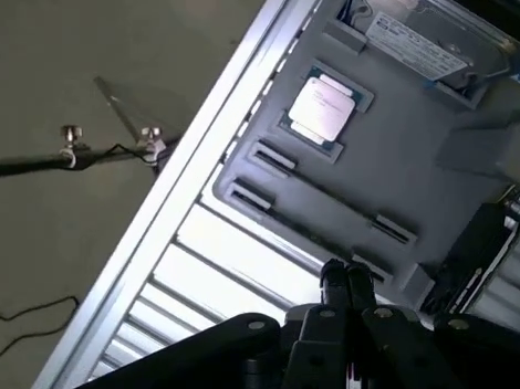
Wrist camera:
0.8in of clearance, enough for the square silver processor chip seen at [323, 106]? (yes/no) no
